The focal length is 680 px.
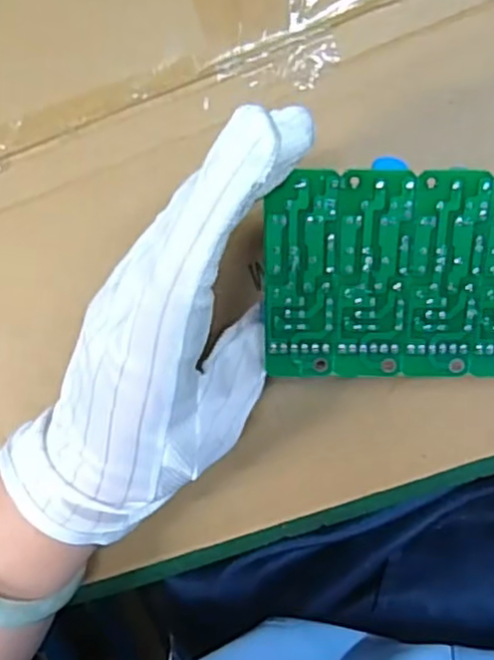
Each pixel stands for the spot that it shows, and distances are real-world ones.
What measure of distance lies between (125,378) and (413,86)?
176 mm

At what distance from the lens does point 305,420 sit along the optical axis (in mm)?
311

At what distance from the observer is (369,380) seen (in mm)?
307

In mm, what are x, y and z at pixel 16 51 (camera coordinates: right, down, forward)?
(-100, -122, 314)

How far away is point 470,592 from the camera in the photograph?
370 mm

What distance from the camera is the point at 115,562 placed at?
333mm

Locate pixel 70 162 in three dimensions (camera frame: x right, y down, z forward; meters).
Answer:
(-0.078, -0.075, 0.317)

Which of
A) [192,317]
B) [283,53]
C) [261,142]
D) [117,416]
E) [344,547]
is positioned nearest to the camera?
[261,142]

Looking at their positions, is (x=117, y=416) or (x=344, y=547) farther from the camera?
(x=344, y=547)

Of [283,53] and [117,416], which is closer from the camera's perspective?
[117,416]

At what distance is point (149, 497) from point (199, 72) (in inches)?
7.14

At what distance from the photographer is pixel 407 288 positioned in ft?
0.805

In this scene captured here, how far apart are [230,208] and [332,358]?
8.4 cm

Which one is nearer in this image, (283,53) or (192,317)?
(192,317)

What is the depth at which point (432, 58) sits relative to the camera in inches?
11.39

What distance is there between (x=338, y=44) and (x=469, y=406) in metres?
0.168

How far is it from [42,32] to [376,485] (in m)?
0.251

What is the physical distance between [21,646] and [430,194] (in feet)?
0.870

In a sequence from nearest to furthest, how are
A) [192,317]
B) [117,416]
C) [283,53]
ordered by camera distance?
[192,317] < [117,416] < [283,53]

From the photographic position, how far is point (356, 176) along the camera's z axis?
233 mm

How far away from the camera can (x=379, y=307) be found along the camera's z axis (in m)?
0.249

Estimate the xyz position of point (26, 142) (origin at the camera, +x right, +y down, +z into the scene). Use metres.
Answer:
(-0.098, -0.084, 0.318)

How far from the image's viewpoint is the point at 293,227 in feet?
0.786
